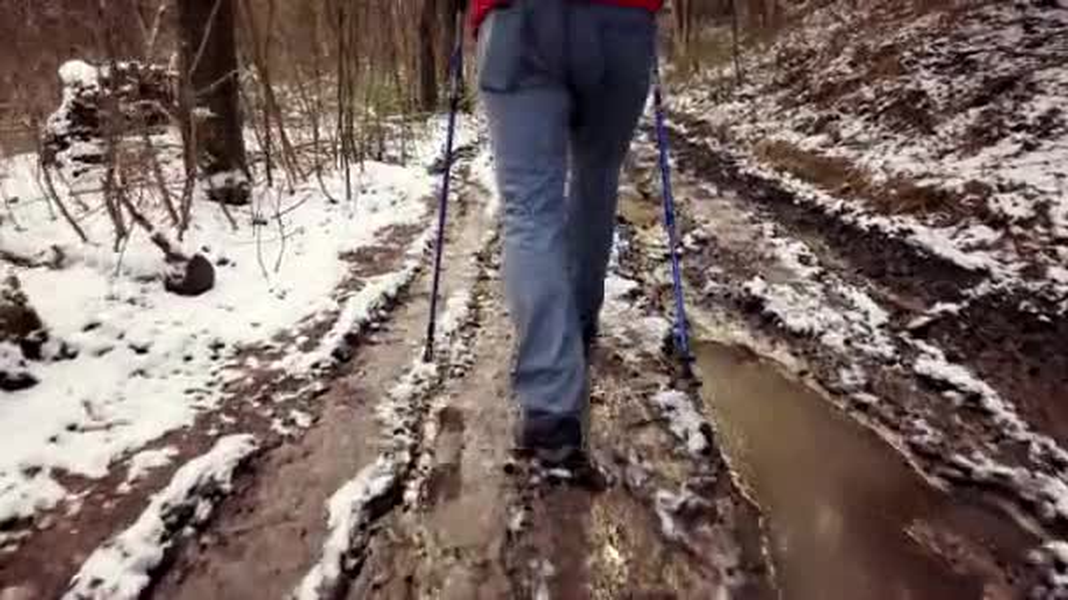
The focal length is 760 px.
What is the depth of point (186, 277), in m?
3.742
